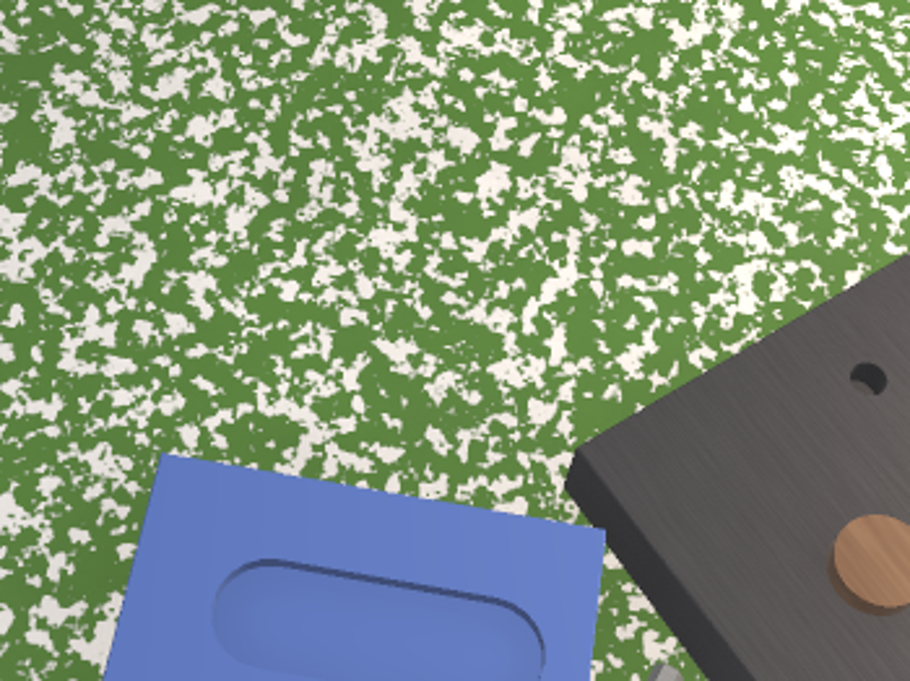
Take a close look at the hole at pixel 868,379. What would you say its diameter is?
About 0.01 metres

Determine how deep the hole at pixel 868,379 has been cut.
About 0.01 metres

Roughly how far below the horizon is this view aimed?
About 60 deg

